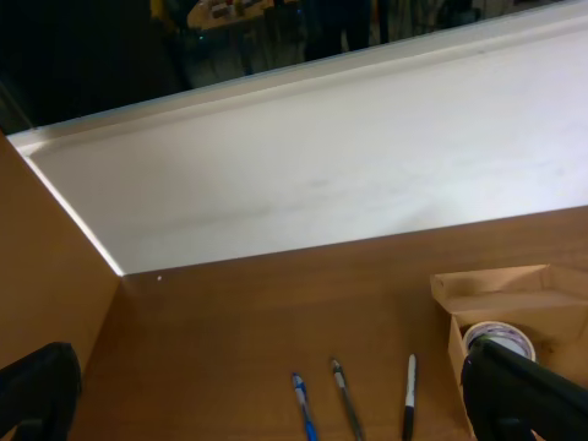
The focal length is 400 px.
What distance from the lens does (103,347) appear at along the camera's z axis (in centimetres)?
81.6

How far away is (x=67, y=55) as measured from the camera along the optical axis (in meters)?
0.71

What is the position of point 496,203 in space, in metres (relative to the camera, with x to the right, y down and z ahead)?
(0.408, -0.033, 0.815)

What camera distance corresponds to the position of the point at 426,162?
75.0 cm

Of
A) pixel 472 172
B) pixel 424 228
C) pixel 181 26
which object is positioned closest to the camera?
pixel 181 26

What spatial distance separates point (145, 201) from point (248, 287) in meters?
0.28

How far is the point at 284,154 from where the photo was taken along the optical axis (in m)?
0.74

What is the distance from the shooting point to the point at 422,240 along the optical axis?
842 mm

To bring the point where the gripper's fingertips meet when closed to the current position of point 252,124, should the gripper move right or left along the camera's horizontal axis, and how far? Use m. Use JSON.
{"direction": "left", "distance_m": 0.068}

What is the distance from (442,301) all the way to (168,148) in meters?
0.55

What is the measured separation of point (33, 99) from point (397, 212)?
76.3 cm

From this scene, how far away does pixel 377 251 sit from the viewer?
0.85m

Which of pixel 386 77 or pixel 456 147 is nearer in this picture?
pixel 386 77

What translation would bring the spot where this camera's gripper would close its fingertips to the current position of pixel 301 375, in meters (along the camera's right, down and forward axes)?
(0.018, 0.231, 0.584)

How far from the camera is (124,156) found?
2.419ft

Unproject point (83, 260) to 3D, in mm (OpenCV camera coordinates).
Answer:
(-456, 87, 843)

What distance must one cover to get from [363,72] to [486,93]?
209mm

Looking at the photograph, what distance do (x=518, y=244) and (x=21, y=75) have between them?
100.7 centimetres

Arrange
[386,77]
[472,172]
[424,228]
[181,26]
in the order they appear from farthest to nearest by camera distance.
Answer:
[424,228] > [472,172] > [181,26] > [386,77]

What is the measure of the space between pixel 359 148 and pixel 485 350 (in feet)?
2.18

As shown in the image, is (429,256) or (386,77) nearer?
(386,77)

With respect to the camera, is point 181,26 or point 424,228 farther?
point 424,228

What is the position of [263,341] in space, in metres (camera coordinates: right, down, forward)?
(-0.057, 0.226, 0.744)

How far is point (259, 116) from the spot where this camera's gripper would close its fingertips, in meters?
0.63

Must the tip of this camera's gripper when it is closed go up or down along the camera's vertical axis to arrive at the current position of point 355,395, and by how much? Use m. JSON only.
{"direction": "down", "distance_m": 0.245}

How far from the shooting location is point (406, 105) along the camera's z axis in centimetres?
67.5

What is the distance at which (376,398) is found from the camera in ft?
2.05
